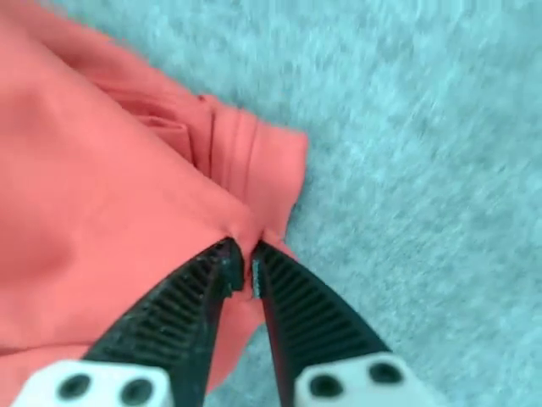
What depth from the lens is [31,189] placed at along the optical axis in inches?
5.41

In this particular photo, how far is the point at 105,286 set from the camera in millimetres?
148

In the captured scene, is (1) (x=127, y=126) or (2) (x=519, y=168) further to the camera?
(2) (x=519, y=168)

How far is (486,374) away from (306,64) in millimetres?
181

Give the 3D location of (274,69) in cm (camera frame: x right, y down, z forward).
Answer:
(0.3, -5.0, 14.9)

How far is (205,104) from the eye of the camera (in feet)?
0.451

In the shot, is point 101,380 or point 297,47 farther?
point 297,47

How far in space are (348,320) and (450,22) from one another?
0.125 m

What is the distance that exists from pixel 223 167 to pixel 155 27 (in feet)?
0.191

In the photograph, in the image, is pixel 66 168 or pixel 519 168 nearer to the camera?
pixel 66 168

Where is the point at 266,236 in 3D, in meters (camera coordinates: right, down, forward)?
(0.000, 0.015, 0.146)

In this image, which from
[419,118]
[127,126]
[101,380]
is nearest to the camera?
[101,380]

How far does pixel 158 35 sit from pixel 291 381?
12.7 centimetres

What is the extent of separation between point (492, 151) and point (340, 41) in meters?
0.082

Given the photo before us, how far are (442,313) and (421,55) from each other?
119 mm

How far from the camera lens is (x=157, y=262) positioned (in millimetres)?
146

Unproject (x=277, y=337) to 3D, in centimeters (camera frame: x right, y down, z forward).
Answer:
(0.3, 3.3, 9.1)

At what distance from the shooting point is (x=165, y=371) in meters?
0.079

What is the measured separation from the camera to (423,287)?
181 mm

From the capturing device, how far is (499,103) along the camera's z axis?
6.37 inches

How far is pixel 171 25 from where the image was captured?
5.69 inches

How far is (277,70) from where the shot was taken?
0.149m

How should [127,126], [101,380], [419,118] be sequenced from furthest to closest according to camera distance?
[419,118] > [127,126] > [101,380]
